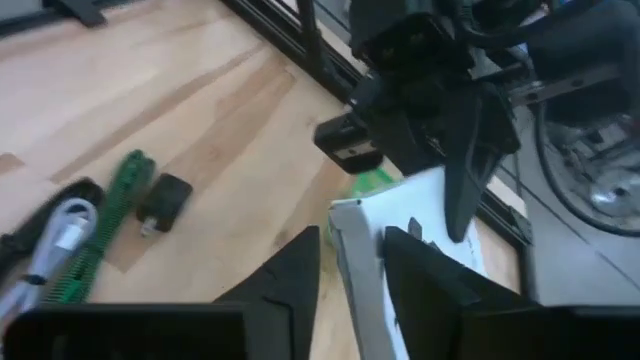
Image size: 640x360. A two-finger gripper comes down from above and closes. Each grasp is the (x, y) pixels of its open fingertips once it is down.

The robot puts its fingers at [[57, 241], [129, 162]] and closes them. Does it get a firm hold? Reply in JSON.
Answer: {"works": false, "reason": "misses"}

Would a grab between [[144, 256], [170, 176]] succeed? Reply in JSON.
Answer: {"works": true}

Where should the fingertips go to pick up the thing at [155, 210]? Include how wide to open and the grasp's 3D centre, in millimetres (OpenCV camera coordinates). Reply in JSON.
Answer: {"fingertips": [[129, 200], [186, 227]], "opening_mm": 53, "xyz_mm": [-145, 28, 290]}

